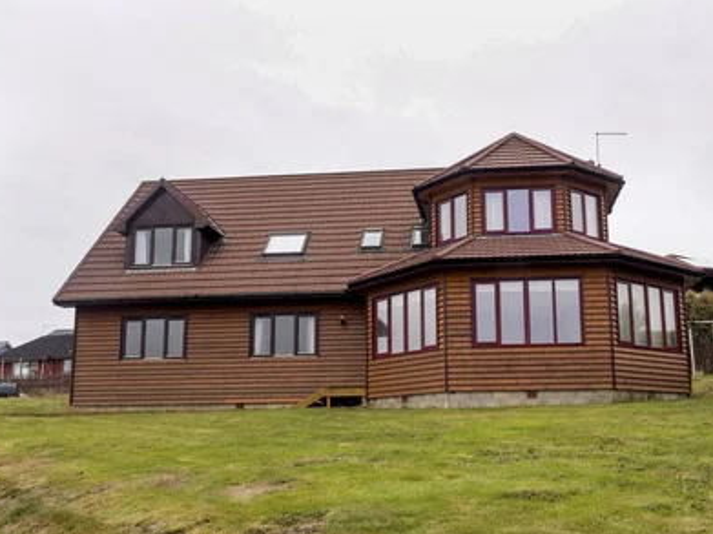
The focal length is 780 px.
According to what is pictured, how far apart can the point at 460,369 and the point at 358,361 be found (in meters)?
5.27

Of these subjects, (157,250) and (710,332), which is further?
(710,332)

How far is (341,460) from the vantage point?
1177 centimetres

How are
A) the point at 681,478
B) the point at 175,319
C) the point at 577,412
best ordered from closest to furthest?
the point at 681,478 → the point at 577,412 → the point at 175,319

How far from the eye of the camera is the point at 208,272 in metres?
28.1

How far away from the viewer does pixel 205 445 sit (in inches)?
569

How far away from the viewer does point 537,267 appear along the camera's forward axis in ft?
72.1

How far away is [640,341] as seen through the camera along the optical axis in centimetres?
2259

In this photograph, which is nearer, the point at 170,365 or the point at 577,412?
the point at 577,412

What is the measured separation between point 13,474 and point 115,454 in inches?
63.7

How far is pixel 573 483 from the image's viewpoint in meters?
9.05

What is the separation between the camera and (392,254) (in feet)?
91.0

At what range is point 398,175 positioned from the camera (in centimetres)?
3239

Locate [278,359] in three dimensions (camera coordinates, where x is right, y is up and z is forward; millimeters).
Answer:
(-2668, -3194, 26754)

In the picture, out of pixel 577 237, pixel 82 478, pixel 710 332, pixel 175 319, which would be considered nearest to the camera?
pixel 82 478

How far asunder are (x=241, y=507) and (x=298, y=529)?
4.26ft

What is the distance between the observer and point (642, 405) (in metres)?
19.3

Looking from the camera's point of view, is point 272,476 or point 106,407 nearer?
point 272,476

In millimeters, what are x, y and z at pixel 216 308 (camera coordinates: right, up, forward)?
(-4847, -1472, 27347)

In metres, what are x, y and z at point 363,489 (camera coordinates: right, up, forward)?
(0.09, -2.68, 9.28)

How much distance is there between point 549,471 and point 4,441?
486 inches

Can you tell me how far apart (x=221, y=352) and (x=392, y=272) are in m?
7.42

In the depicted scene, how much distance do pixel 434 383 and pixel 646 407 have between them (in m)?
6.06
